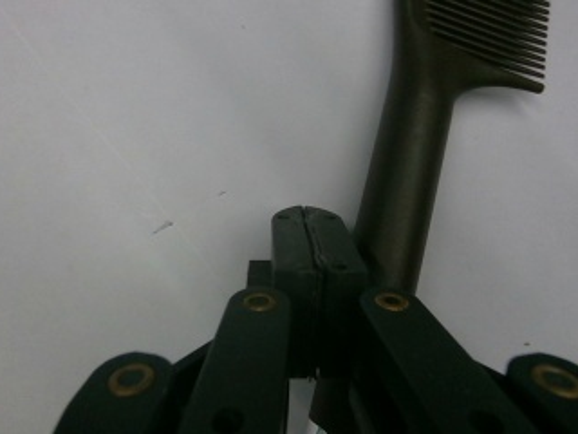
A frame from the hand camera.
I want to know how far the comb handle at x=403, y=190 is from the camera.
Somewhere near 10.3 cm.
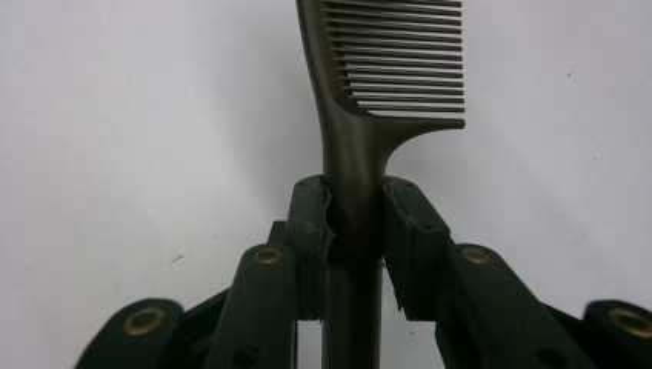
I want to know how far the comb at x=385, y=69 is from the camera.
Somewhere near 9.1 cm.
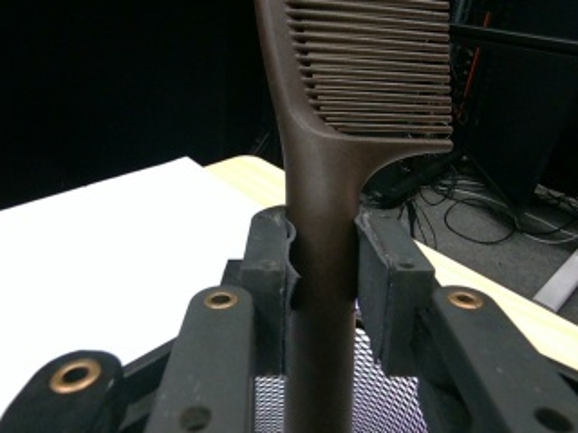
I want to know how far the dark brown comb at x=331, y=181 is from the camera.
Somewhere near 8.9 cm.
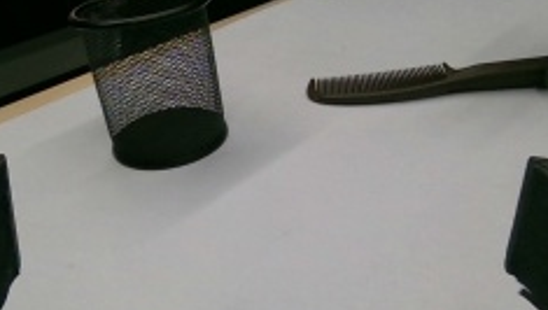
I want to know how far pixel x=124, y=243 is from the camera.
Somewhere near 25.9 cm.
